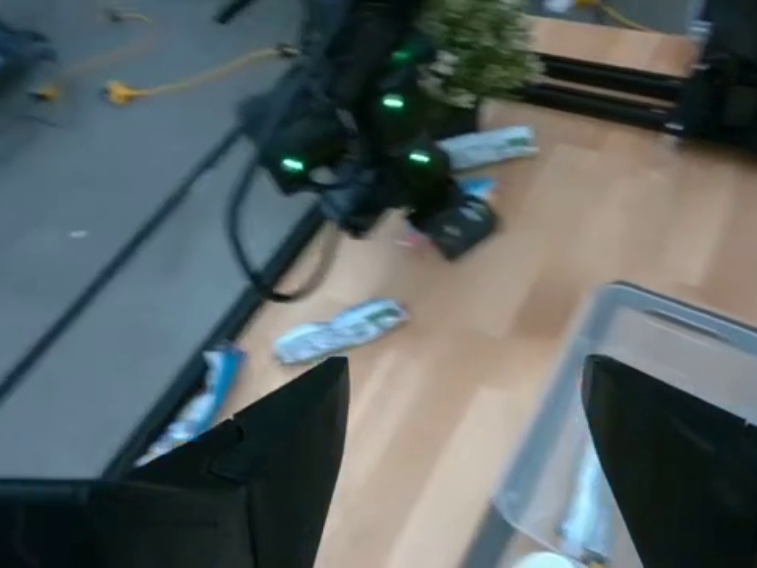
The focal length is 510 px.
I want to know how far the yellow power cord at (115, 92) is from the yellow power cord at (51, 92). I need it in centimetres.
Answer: It comes to 43.2 cm.
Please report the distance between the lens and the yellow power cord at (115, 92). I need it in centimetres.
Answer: About 252.5 cm.
